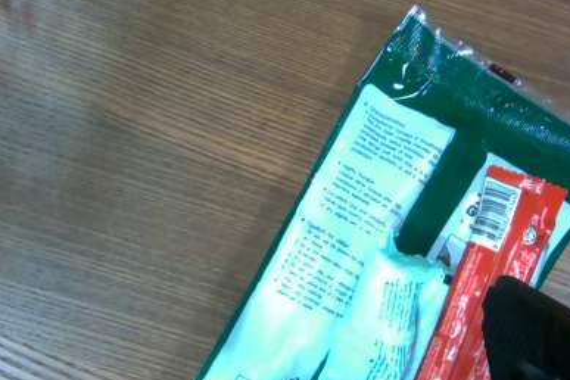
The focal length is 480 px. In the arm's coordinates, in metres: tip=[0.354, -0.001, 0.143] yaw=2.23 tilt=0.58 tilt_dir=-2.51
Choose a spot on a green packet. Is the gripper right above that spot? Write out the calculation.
Green packet: pixel (445, 117)
Where the gripper would land: (229, 241)
Gap right in the image ≈ 0.109 m
Gap up in the image ≈ 0.064 m
Image right, in the arm's axes = (cos(yaw), sin(yaw)) = (cos(2.23), sin(2.23)) = (-0.612, 0.790)
Image up, in the arm's axes = (-sin(yaw), cos(yaw)) = (-0.790, -0.612)
Move = gap right × image right + gap up × image up = 0.109 × (-0.612, 0.790) + 0.064 × (-0.790, -0.612) = (-0.117, 0.047) m
Target = tip + move = (0.354, -0.001) + (-0.117, 0.047) = (0.237, 0.046) m
Distance to move = √((-0.117)² + 0.047²) = 0.126 m
Lined up (within 0.02 m)? 0.126 ≥ 0.02, so no
